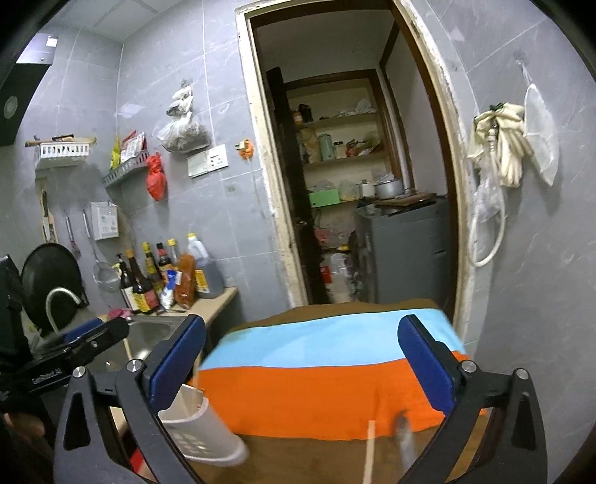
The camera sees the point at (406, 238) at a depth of 1.10 meters.
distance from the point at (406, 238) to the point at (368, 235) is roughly 0.21 meters
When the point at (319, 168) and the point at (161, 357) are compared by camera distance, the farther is the point at (319, 168).
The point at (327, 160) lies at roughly 1.90 meters from the camera.
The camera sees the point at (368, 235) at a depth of 1.19 meters.
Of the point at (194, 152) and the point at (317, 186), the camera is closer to the point at (194, 152).
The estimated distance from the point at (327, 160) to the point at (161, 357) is 2.03 meters.
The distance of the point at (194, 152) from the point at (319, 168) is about 1.44 meters.
